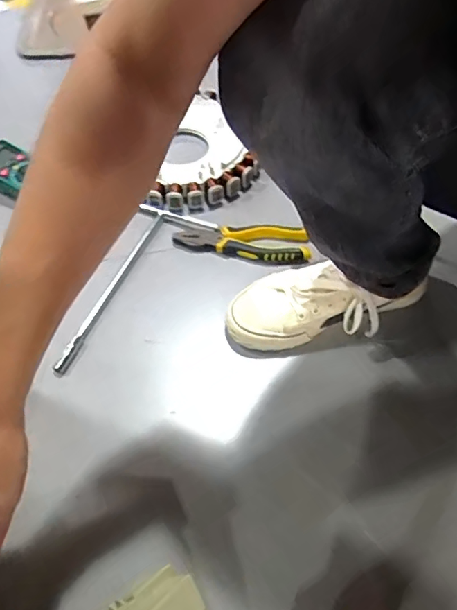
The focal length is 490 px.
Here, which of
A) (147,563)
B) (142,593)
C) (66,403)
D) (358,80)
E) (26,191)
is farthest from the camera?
(66,403)

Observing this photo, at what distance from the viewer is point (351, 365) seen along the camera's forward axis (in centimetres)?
57.3

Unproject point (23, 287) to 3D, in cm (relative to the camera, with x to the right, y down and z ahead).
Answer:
(-13.0, -1.1, 30.9)

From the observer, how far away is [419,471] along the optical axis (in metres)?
0.503

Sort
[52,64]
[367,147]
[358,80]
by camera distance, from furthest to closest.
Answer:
[52,64], [367,147], [358,80]

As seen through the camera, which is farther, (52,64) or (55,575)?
(52,64)

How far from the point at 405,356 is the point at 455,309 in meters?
0.092

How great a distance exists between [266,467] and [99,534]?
17.9cm

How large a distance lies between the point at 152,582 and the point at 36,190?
310mm

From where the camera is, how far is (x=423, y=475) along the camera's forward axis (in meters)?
0.500

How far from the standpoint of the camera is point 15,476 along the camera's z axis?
34.2 centimetres

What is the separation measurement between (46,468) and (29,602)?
0.390 feet

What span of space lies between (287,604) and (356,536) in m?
0.091

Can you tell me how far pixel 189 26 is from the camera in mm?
246

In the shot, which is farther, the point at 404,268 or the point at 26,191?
the point at 404,268

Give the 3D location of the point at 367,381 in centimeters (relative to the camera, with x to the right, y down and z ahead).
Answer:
(16.0, 8.8, 56.3)

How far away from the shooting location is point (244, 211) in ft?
2.419

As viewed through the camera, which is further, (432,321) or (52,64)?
(52,64)

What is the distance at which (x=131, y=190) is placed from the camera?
32.7 cm

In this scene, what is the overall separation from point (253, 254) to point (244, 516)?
12.76 inches

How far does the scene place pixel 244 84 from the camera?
264 millimetres

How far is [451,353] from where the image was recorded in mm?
572

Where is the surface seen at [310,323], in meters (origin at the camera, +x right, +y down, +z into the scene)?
(0.095, 0.021, 0.562)
